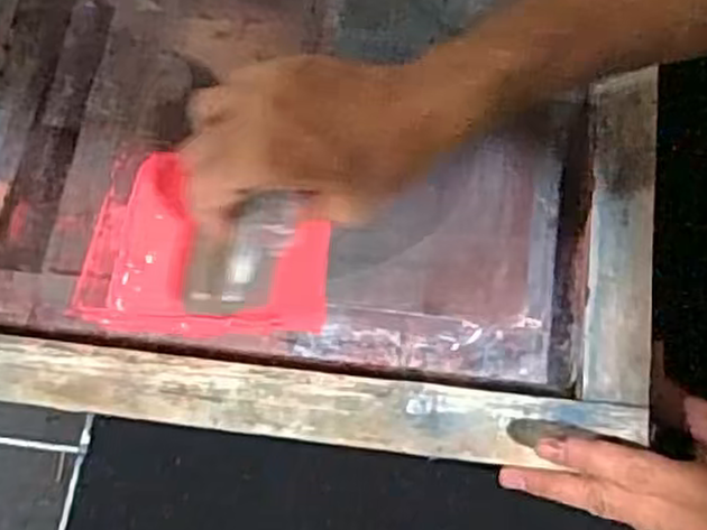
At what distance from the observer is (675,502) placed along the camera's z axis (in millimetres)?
411

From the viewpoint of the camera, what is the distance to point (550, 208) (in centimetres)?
49.9

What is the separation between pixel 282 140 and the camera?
15.42 inches

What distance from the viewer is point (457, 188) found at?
19.93 inches

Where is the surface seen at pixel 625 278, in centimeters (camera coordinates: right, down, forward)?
(15.3, 0.6, 45.0)

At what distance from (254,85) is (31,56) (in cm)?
23.8

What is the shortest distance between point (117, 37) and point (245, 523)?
32.7cm

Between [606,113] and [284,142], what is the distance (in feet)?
0.670

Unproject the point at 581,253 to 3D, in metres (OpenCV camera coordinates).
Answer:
(0.141, -0.008, 0.494)

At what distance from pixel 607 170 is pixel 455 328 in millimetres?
130

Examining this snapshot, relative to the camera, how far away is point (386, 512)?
0.536 metres

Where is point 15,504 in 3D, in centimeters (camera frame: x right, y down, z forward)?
(-19.3, 13.4, 52.3)

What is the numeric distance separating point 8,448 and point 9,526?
4.3 centimetres

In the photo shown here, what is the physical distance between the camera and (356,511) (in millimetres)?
536

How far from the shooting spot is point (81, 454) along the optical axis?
52.6 cm

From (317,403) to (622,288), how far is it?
178 mm

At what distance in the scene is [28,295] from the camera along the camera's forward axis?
1.754ft

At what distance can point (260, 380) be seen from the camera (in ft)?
1.537
